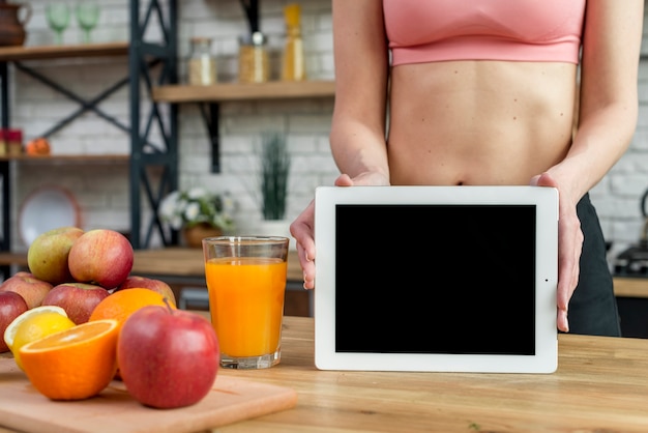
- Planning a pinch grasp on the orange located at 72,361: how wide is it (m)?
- Approx. 0.083 m
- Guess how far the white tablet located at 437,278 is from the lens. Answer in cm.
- Approx. 135.3 cm
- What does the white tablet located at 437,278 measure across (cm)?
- Approx. 23.8 cm
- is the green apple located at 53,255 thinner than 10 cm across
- Yes
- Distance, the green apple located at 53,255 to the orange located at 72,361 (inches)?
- Approx. 11.8 in
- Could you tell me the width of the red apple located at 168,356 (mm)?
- Approx. 90 mm
